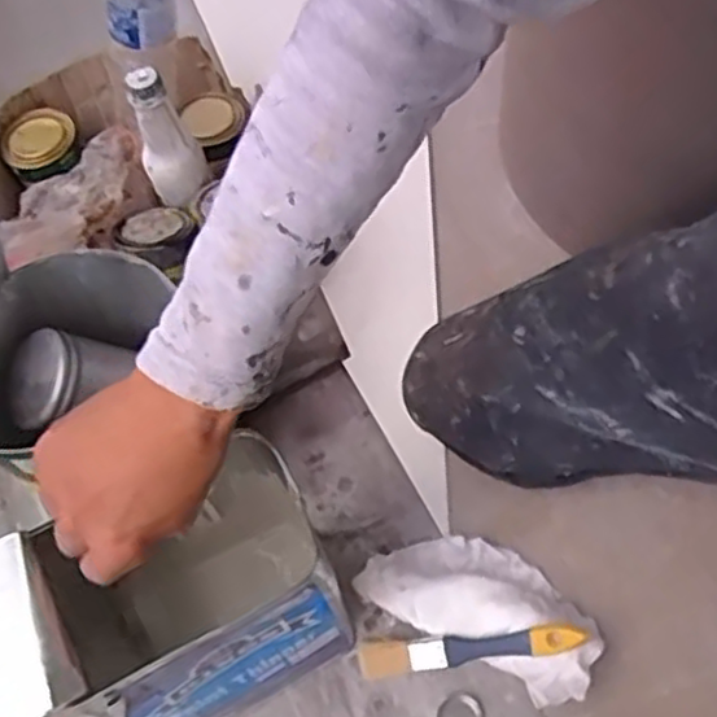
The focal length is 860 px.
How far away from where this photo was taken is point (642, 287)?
56.0 cm

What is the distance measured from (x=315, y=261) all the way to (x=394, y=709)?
40.8 cm

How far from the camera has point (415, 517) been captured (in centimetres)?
73.5

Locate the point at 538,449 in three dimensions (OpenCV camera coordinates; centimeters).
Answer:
(13.4, 6.7, 63.1)

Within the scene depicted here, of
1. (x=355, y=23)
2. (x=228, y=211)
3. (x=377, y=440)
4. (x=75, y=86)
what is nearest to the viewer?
(x=355, y=23)

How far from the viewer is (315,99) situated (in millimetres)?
367

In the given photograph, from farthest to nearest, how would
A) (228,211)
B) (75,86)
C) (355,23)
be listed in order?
1. (75,86)
2. (228,211)
3. (355,23)

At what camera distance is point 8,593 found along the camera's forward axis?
48.4cm

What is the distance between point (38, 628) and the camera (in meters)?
0.475

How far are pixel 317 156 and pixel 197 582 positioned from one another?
0.402 metres

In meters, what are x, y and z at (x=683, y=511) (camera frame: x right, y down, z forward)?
(0.272, 0.128, 0.704)

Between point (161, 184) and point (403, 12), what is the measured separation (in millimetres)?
505

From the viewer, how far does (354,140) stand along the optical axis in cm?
37.5

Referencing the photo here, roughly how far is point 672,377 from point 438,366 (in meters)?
0.204

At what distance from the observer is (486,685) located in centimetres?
66.2

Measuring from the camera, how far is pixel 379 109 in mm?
370

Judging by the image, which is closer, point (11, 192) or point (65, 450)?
point (65, 450)

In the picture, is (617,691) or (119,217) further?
(119,217)

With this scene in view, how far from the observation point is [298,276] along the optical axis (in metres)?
0.408

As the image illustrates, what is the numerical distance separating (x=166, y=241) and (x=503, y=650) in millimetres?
439

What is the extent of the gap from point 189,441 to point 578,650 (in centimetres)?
34.9

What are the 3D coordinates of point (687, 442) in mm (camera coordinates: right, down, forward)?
(211, 54, 536)

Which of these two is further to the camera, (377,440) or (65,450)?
(377,440)
